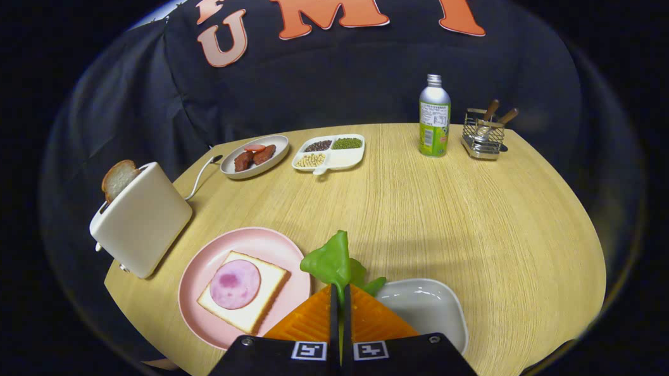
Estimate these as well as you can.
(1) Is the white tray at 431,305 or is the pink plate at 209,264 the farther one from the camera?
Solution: the pink plate
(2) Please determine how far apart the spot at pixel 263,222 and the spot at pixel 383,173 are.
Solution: 9.3 inches
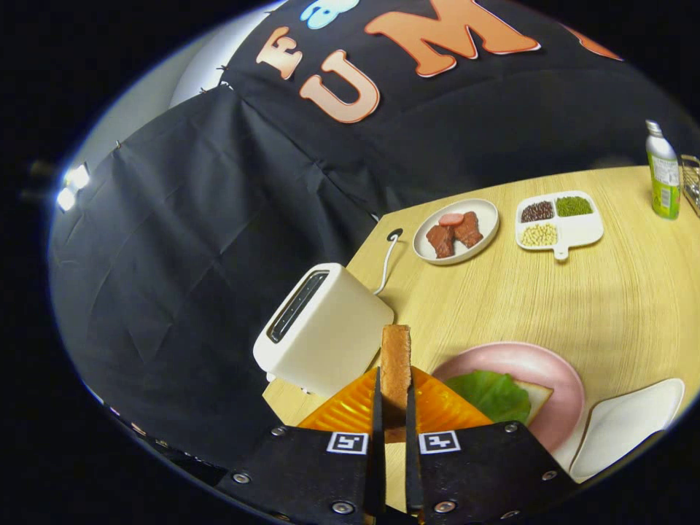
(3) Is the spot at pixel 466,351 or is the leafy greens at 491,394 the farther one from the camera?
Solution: the spot at pixel 466,351
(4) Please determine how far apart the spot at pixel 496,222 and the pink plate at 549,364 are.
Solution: 12.5 inches
